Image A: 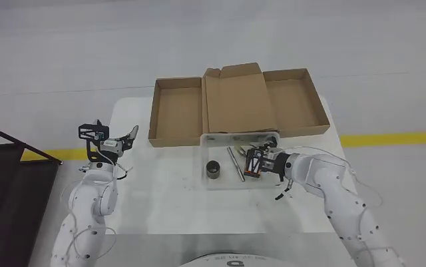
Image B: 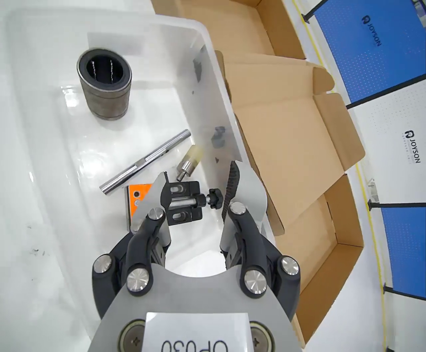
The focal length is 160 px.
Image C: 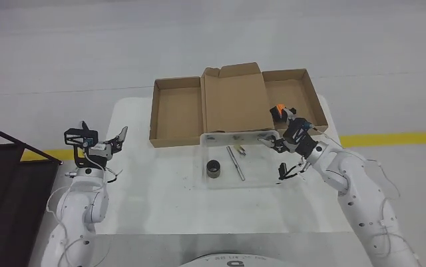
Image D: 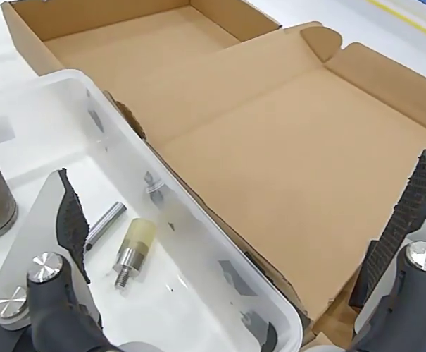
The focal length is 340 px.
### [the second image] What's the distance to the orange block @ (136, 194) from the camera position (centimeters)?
20 cm.

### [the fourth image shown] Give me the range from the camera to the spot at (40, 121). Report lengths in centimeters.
33 cm.

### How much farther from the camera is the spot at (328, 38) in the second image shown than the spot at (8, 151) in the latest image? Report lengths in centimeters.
150 cm.

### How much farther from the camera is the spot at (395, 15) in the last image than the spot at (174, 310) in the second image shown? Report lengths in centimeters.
217 cm.

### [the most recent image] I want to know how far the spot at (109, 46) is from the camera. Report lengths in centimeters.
51 cm.

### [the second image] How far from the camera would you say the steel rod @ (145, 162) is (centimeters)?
23 cm.

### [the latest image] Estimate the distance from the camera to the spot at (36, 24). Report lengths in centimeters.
47 cm.

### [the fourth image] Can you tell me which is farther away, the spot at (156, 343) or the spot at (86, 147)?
The spot at (86, 147).

